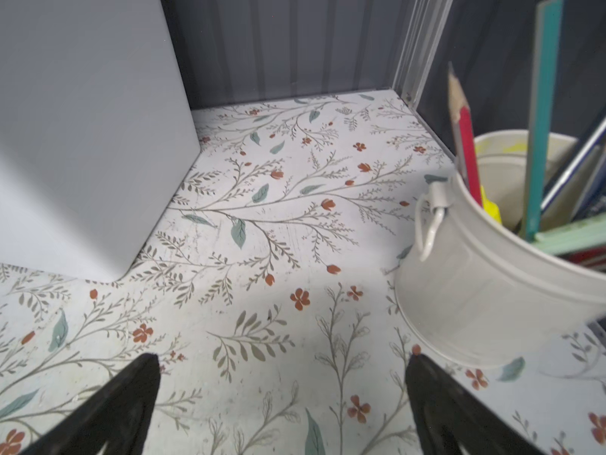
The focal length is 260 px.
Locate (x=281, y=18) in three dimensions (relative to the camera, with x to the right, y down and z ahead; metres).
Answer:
(-0.033, -0.289, 0.368)

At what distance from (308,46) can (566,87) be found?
0.32 meters

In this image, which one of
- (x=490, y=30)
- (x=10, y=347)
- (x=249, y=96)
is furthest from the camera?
(x=249, y=96)

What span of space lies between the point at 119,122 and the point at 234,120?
20.7 centimetres

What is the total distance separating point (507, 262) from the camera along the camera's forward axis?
0.12m

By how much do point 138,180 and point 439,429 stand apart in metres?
0.25

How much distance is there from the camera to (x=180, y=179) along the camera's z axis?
29.2 centimetres

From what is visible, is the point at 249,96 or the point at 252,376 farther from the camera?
the point at 249,96

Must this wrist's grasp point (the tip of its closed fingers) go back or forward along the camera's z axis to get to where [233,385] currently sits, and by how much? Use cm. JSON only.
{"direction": "forward", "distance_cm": 8.0}

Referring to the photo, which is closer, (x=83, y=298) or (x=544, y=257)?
(x=544, y=257)

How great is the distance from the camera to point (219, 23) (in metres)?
0.36

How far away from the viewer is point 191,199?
279mm

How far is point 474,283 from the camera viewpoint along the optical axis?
0.14 meters

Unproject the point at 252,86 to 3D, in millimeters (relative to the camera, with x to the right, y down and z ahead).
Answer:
(-89, -229, 431)

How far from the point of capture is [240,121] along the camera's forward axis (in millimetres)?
378

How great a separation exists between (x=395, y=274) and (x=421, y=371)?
5.73 inches

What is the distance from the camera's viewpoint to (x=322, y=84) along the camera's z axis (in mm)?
452

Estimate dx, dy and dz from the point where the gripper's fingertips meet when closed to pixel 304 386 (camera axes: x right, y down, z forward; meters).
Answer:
(0.009, 0.053, 0.081)

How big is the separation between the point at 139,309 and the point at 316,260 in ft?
0.51

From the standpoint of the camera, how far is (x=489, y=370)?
18.7cm

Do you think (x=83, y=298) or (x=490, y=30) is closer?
(x=83, y=298)

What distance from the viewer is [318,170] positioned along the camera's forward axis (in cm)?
31.1

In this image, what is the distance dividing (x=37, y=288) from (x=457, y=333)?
1.104ft

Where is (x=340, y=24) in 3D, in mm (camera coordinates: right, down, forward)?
(56, -292, 390)

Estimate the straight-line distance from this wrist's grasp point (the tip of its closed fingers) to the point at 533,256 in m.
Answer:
0.11

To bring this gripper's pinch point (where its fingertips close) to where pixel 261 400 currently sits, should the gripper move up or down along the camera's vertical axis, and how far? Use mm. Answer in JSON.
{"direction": "down", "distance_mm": 60}

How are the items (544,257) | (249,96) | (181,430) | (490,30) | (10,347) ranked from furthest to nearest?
(249,96) > (490,30) > (10,347) > (181,430) > (544,257)
